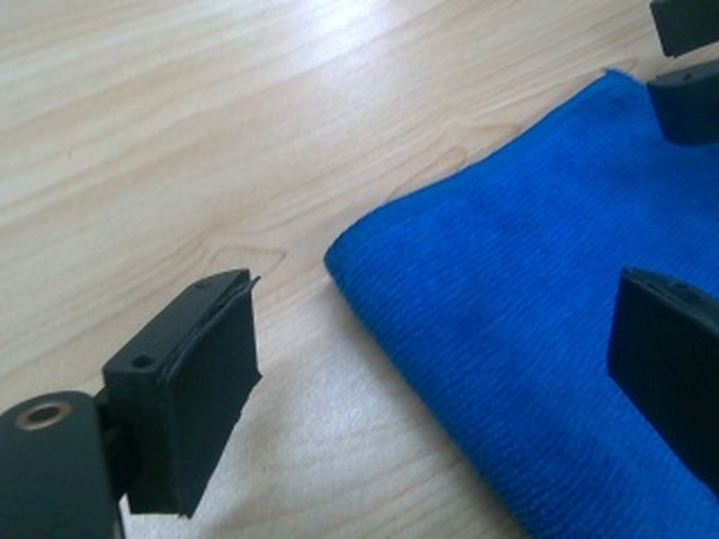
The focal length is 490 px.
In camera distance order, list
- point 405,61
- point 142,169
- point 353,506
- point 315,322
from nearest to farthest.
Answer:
point 353,506
point 315,322
point 142,169
point 405,61

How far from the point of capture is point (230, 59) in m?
0.185

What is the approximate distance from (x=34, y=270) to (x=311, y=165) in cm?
8.7

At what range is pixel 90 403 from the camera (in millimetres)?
65

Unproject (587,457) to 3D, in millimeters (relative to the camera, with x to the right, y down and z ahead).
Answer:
(57, 47, 120)

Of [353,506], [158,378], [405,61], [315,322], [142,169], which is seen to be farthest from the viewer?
[405,61]

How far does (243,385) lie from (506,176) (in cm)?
11.3

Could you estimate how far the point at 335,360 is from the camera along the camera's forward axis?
13.5 cm

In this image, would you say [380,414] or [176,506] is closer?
[176,506]

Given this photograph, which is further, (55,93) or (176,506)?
(55,93)

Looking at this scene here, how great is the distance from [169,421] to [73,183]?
12.1cm

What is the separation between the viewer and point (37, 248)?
14.5 centimetres

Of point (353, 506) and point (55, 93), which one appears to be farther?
point (55, 93)

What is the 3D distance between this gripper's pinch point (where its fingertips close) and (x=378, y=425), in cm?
3.8

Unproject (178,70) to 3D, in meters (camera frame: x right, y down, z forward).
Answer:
(-0.066, -0.073, 0.181)

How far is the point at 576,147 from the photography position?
0.171 m

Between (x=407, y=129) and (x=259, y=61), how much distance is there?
6.3 cm

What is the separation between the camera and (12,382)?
0.419 feet

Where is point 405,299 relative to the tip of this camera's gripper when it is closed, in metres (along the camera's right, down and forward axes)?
(-0.002, 0.001, 0.020)

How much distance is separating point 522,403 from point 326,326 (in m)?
0.057

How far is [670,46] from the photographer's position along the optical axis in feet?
0.582

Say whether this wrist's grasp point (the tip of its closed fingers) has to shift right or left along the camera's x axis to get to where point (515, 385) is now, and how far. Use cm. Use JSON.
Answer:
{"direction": "right", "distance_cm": 2.7}

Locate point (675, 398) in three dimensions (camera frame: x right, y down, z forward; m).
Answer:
(0.052, 0.021, 0.077)

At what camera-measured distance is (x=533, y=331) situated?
136mm

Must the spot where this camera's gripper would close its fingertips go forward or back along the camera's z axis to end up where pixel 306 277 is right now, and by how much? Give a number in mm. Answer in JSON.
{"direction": "forward", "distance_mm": 33}

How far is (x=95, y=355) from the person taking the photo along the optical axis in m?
0.132

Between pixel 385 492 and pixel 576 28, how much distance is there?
0.667ft
